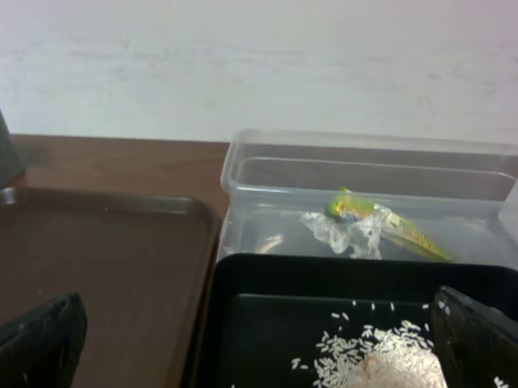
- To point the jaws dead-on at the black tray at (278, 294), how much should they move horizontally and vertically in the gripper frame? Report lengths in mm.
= right by 25 and down by 145
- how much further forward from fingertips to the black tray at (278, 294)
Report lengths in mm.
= 178
